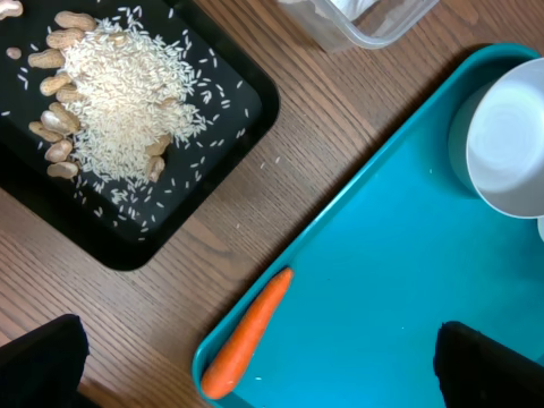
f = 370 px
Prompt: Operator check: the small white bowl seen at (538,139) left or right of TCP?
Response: Right

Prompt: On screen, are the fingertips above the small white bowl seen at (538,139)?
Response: No

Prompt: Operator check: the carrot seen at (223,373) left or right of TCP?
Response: Left

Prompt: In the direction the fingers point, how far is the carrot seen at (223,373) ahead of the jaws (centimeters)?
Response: About 15.2 cm

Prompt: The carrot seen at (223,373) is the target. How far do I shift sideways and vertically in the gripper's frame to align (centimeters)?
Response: 3.3 cm to the left, then 20.2 cm down

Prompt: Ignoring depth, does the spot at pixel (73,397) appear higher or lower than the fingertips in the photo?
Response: Lower

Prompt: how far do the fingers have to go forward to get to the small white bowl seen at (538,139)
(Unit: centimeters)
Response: About 23.8 cm

